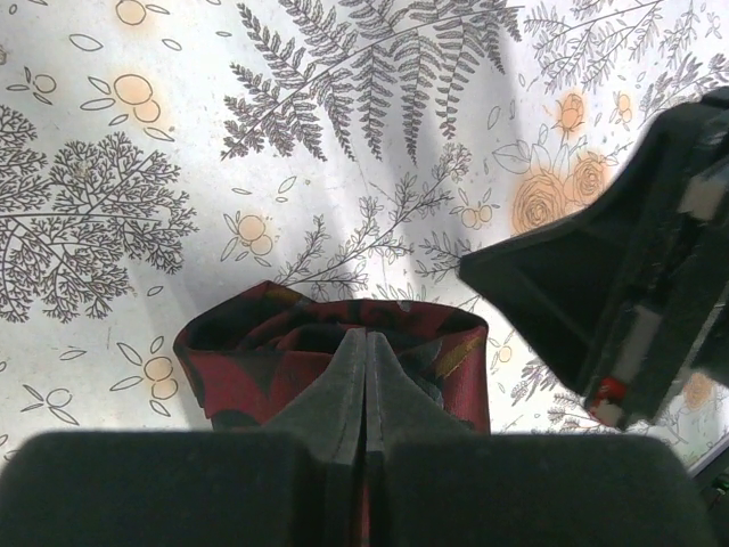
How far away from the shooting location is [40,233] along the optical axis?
15.5 cm

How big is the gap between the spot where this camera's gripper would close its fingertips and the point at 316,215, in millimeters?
69

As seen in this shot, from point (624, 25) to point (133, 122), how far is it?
262mm

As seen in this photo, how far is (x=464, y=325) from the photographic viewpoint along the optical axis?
15.4cm

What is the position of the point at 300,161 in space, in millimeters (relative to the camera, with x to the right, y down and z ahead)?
(-25, -44, 192)

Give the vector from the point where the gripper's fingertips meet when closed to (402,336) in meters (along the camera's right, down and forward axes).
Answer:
(0.011, 0.000, 0.010)

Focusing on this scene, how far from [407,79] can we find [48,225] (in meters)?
0.147

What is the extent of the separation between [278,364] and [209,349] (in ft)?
0.105

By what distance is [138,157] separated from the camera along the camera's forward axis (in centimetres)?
16.6

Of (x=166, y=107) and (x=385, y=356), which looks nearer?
(x=385, y=356)

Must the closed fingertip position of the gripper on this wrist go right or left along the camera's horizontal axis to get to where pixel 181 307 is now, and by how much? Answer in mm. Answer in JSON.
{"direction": "left", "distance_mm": 67}

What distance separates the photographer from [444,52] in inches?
8.55

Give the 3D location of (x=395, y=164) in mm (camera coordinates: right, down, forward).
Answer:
(14, -47, 212)

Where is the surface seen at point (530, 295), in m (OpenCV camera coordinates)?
(0.067, 0.009, 0.196)

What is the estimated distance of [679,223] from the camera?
5.11 inches

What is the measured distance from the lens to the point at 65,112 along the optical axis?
0.507 ft

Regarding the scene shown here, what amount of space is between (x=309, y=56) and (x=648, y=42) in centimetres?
21.6

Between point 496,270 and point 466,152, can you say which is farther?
point 466,152

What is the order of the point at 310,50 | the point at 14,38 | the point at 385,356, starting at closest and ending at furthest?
the point at 385,356 < the point at 14,38 < the point at 310,50

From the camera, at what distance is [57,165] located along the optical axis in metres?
0.155

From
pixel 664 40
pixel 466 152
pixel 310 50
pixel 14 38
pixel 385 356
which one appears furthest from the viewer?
pixel 664 40

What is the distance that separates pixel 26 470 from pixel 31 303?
0.149 meters

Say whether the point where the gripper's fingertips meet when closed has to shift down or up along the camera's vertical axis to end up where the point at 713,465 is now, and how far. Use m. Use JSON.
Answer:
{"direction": "down", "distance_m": 0.131}

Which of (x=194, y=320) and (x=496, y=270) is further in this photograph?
(x=496, y=270)

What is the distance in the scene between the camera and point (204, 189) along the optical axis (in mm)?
177

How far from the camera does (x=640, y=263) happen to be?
140 mm

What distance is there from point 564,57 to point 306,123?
150 millimetres
